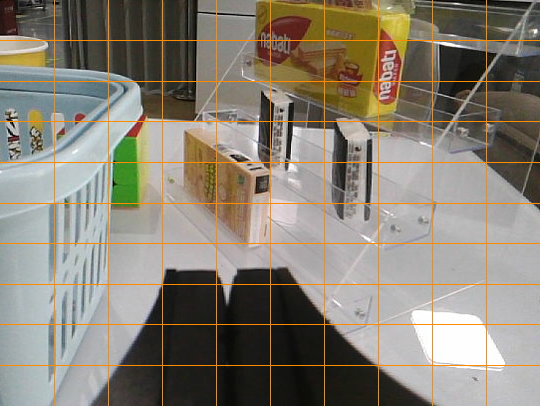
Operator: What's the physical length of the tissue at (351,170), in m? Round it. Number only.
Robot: 0.08
